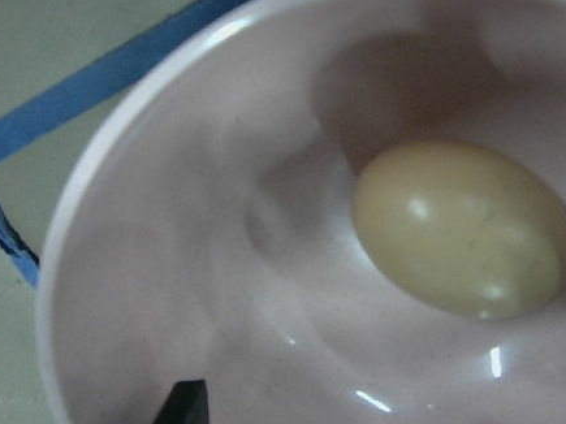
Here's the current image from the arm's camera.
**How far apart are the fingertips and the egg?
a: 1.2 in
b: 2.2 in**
b

